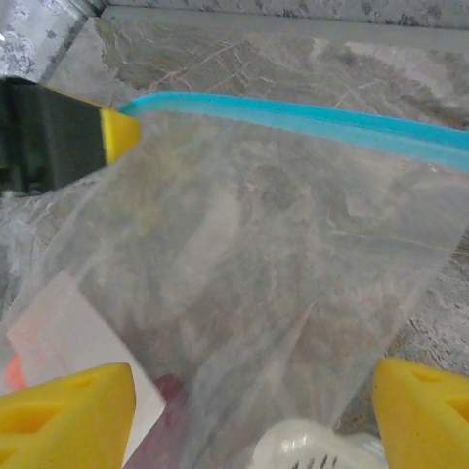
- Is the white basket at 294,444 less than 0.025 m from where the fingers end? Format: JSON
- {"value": false}
